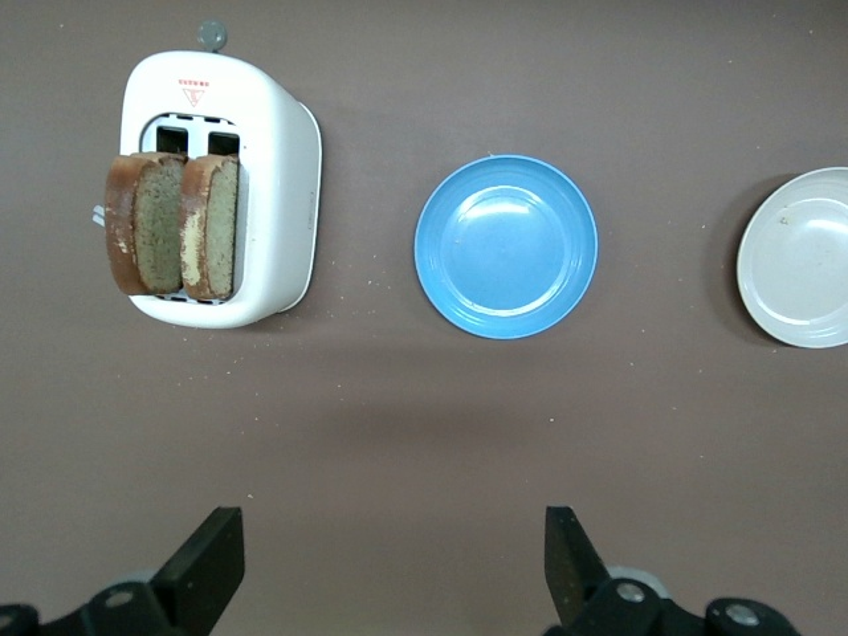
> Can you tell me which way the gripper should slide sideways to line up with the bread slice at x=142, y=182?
left
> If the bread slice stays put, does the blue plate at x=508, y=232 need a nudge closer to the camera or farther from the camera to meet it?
closer
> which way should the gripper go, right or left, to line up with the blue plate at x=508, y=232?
right
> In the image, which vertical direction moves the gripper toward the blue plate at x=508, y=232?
up
